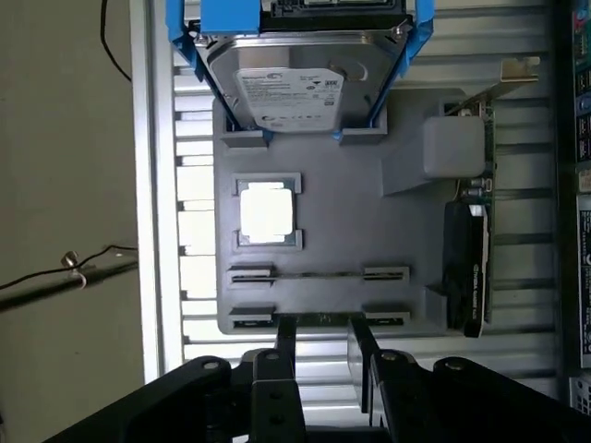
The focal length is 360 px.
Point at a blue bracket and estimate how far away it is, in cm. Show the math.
Position in the image: (242, 17)
Opposite edges: (201, 17), (259, 17)
Size in pixels = 259 - 201 = 58 px
Actual size ≈ 2.5 cm
Distance from the camera = focal length * actual size / size in pixels = 360 * 2.5 / 58 = 15.5 cm
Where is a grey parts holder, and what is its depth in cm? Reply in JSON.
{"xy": [406, 231], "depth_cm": 30.6}
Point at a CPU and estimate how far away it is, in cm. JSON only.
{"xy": [268, 213], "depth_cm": 29.6}
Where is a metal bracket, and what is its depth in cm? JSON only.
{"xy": [513, 77], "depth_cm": 18.7}
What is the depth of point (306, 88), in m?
0.211
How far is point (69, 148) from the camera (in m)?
1.141
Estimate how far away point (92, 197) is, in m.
1.140
